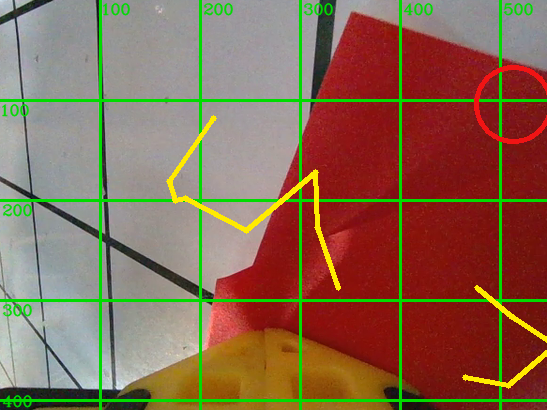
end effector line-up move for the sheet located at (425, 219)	Right 2.6 centimeters; up 4.5 centimeters
